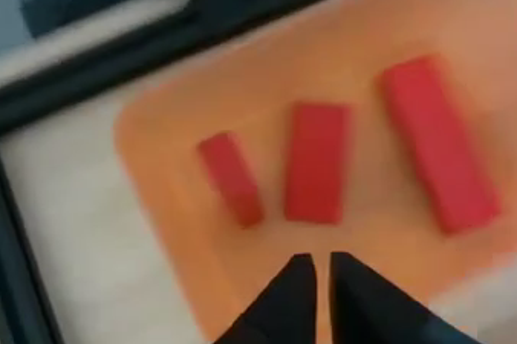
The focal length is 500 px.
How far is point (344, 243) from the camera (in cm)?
25.5
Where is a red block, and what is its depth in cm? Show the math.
Position in the image: (455, 178)
Edges: (401, 64), (476, 226)
Size in pixels = sqrt((476 - 401)^2 + (226 - 64)^2) = 179 px
Actual size: about 9.1 cm
Distance from the camera = focal length * actual size / size in pixels = 500 * 9.1 / 179 = 25.4 cm
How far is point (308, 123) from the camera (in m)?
0.251
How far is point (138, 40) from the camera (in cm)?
26.7
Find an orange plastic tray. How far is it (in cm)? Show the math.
Position in the image: (450, 8)
Edges: (311, 7), (440, 292)
Size in pixels = sqrt((440 - 311)^2 + (292 - 7)^2) = 313 px
Actual size: about 15.1 cm
Distance from the camera = focal length * actual size / size in pixels = 500 * 15.1 / 313 = 24.1 cm
